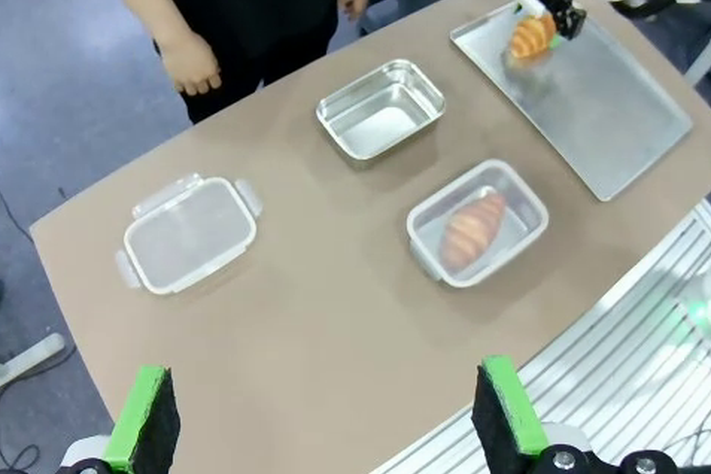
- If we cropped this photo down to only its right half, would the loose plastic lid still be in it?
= no
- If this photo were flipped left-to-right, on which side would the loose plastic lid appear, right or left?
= right
